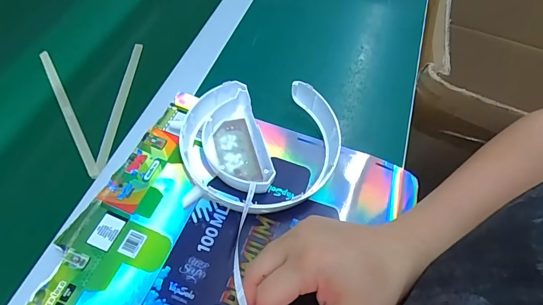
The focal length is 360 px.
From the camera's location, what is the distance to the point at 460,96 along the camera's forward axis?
1.382ft

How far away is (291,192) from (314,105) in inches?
4.12

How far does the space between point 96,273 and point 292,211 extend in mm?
179

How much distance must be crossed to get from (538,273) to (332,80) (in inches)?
12.91

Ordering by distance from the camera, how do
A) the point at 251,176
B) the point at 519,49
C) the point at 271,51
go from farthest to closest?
the point at 519,49, the point at 271,51, the point at 251,176

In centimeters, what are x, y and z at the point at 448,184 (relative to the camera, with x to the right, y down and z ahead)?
(15.3, 2.8, 31.7)

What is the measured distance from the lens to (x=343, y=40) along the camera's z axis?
50.5 centimetres

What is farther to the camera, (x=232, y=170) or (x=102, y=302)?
(x=232, y=170)

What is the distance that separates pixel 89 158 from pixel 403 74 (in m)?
0.402

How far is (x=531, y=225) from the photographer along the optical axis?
185mm

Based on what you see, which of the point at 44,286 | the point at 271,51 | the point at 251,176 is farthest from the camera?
the point at 271,51

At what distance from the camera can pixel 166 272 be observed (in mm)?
312

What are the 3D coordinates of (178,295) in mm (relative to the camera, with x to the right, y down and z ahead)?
(-78, 119, 302)

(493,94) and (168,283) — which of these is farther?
(493,94)

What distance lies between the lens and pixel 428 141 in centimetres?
49.4

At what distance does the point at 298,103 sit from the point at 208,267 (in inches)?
8.10

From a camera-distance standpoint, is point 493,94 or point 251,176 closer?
point 251,176

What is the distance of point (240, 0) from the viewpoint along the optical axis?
580 millimetres

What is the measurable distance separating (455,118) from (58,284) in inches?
17.73

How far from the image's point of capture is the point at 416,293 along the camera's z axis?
0.224 m

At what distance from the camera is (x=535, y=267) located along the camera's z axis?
17.3 cm

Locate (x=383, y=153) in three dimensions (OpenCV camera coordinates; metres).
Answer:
(0.122, 0.001, 0.398)

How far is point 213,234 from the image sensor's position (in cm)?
33.5
